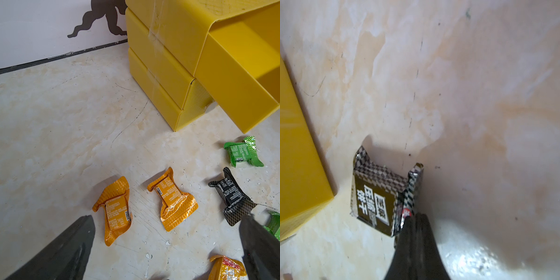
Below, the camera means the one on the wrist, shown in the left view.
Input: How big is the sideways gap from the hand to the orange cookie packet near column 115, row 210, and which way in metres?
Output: 0.078 metres left
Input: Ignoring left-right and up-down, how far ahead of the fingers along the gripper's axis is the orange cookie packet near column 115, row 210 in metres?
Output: Around 0.115 metres
